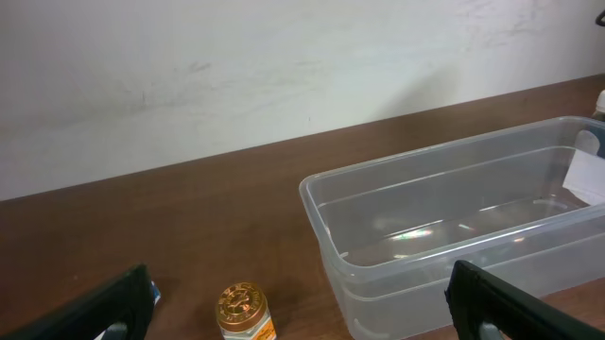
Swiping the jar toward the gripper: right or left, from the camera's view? right
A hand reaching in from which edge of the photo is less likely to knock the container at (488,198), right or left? left
